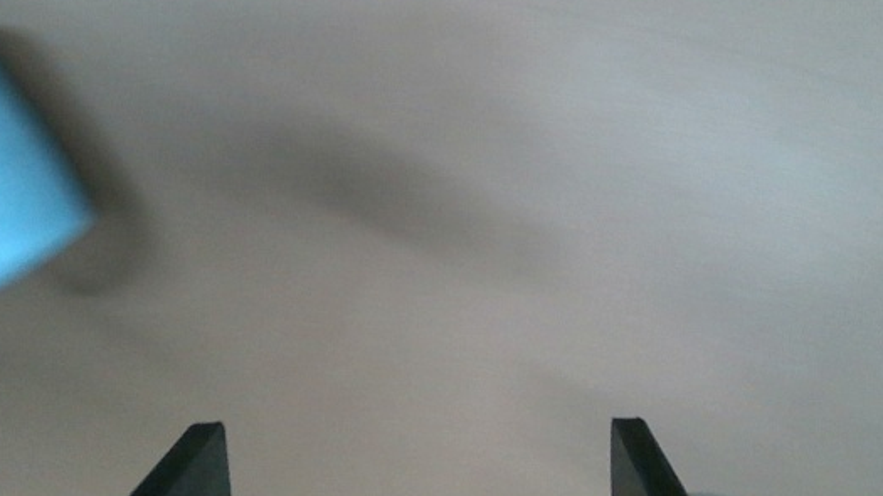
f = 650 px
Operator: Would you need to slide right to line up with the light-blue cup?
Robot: No
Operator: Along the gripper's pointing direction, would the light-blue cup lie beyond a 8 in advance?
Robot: No
